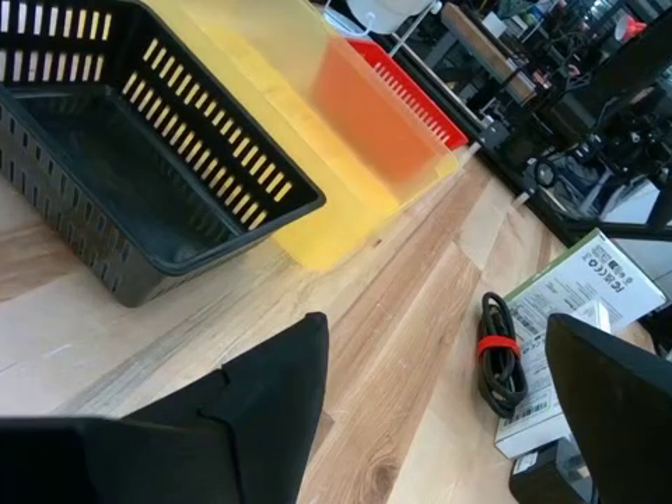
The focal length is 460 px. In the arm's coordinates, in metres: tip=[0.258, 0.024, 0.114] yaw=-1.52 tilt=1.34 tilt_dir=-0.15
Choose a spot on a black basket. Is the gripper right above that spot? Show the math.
Black basket: at (107, 123)
Spot straight below the gripper: below the picture
Offset right in the picture ≈ -0.128 m
Offset up in the picture ≈ 0.176 m
Picture right, in the arm's axes = (cos(yaw), sin(yaw)) = (cos(-1.52), sin(-1.52)) = (0.051, -0.999)
Picture up, in the arm's axes = (-sin(yaw), cos(yaw)) = (0.999, 0.051)
Move = offset right × picture right + offset up × picture up = -0.128 × (0.051, -0.999) + 0.176 × (0.999, 0.051) = (0.169, 0.137) m
Goal = tip + move = (0.258, 0.024) + (0.169, 0.137) = (0.427, 0.161) m
Length of the move = √(0.169² + 0.137²) = 0.218 m
Lined up (within 0.02 m)? 0.218 ≥ 0.02, so no
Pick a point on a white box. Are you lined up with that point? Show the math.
White box: at (591, 286)
Spot straight below the gripper: below the picture
Offset right in the picture ≈ 0.219 m
Offset up in the picture ≈ 0.210 m
Picture right, in the arm's axes = (cos(yaw), sin(yaw)) = (cos(-1.52), sin(-1.52)) = (0.051, -0.999)
Picture up, in the arm's axes = (-sin(yaw), cos(yaw)) = (0.999, 0.051)
Move = offset right × picture right + offset up × picture up = 0.219 × (0.051, -0.999) + 0.210 × (0.999, 0.051) = (0.221, -0.208) m
Goal = tip + move = (0.258, 0.024) + (0.221, -0.208) = (0.479, -0.184) m
Length of the move = √(0.221² + (-0.208)²) = 0.303 m
Lined up (within 0.02 m)? 0.303 ≥ 0.02, so no
